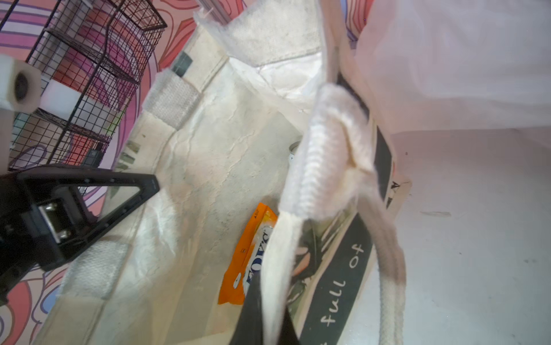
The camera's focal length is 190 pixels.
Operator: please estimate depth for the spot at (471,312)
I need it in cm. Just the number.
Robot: 22.5
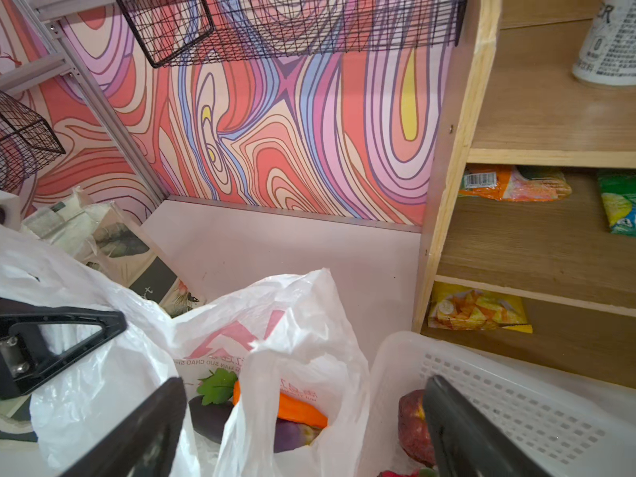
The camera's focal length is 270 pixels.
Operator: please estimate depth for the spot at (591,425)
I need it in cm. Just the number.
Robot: 27.1
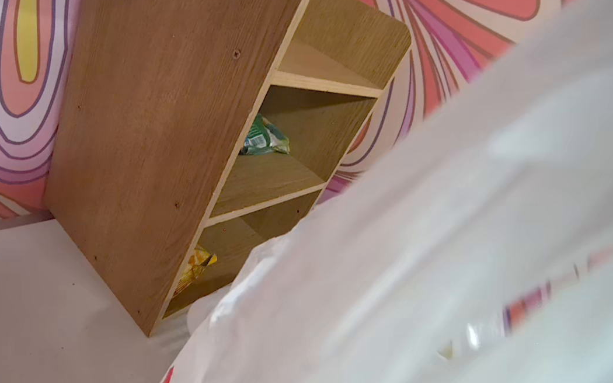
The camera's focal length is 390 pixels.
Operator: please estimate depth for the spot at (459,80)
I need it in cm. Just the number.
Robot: 67.0
